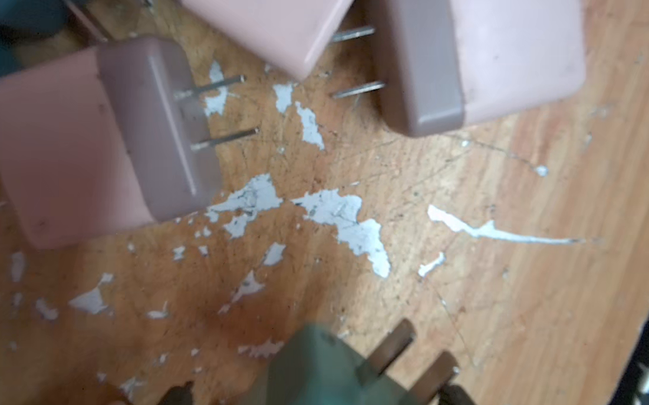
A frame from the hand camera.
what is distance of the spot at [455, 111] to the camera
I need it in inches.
Approximately 4 in.
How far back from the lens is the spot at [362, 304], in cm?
It's roughly 13 cm from the lens.
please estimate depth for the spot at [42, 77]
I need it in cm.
Its depth is about 8 cm.
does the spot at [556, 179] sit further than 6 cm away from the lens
yes
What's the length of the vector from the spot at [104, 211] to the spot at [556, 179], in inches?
That's roughly 5 in.
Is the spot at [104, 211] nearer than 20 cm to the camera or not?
yes
